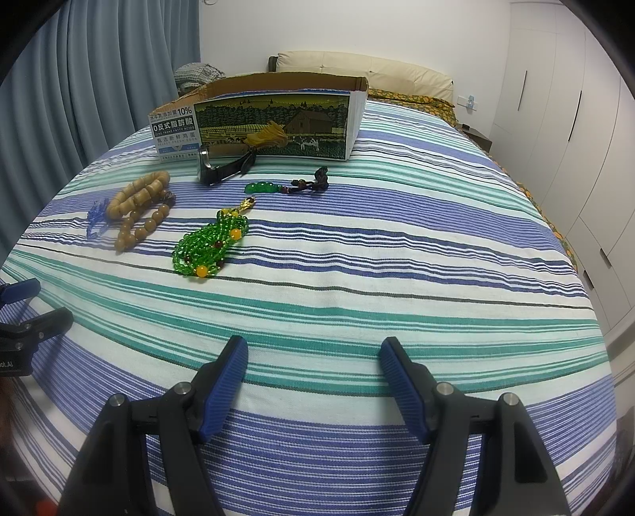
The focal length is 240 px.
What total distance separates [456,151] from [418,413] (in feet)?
1.389

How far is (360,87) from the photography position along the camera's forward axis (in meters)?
0.301

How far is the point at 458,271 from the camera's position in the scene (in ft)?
0.500

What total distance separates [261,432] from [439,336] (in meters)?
0.105

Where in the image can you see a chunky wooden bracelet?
(137,192)

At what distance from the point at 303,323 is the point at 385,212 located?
0.122 meters

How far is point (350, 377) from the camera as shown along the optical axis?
0.109 m

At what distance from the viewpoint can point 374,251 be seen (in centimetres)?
16.4

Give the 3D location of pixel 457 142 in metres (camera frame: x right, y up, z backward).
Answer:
(0.288, 0.263, -0.369)

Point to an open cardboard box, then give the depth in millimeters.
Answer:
(274,118), 226 millimeters

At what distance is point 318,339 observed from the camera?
0.122 m

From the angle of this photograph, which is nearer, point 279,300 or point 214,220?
point 279,300

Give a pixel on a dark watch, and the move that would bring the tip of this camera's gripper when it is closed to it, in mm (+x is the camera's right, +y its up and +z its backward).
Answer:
(223, 170), offset (-92, 142, -91)

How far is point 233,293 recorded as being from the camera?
14.0 centimetres

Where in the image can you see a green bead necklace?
(210,245)

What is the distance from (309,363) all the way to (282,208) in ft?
0.425

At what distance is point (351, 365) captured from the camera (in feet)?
0.369

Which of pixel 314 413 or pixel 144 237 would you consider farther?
pixel 144 237

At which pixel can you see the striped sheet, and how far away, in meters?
(397, 277), 0.148 meters

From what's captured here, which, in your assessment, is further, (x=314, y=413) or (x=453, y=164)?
(x=453, y=164)

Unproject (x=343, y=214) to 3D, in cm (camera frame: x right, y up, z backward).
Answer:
(2.5, 4.8, -19.0)

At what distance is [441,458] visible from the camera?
4.3 centimetres
